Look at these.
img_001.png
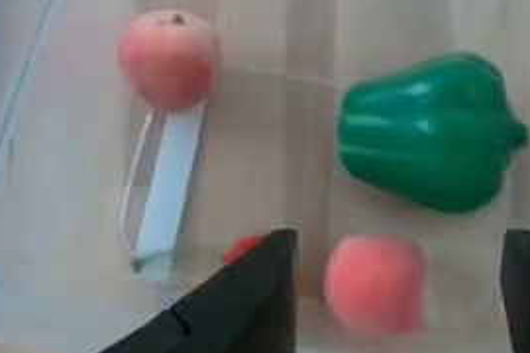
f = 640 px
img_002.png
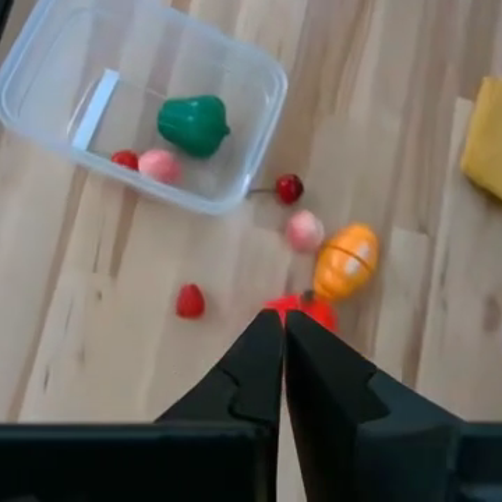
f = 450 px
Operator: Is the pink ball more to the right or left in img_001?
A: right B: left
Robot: A
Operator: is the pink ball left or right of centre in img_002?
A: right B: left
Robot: B
